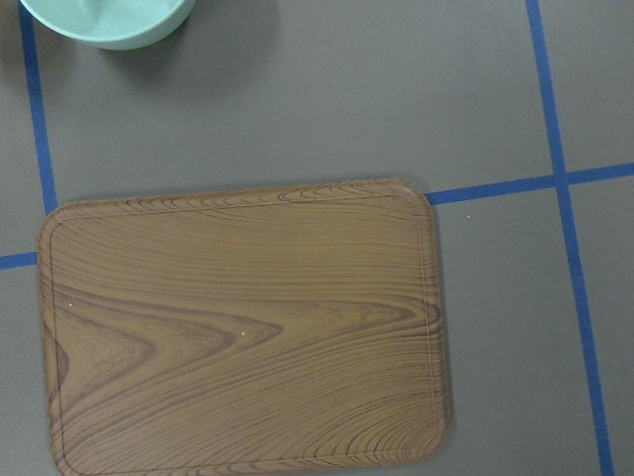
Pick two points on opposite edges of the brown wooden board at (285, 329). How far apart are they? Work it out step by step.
Actual span ≈ 29.9 cm
Edge pixels: (44, 348), (439, 317)
Span in pixels = √((439 - 44)² + (348 - 317)²) = 396 px
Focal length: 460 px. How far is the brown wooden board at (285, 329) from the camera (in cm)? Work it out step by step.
Depth = focal length × actual span / span in pixels = 460 × 29.9 / 396 = 34.7 cm
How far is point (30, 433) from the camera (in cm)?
34.7
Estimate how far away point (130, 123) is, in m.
0.359
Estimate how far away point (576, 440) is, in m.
0.358
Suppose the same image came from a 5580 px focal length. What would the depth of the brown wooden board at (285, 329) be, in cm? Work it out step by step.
Depth = focal length × actual span / span in pixels = 5580 × 29.9 / 396 = 421.3 cm
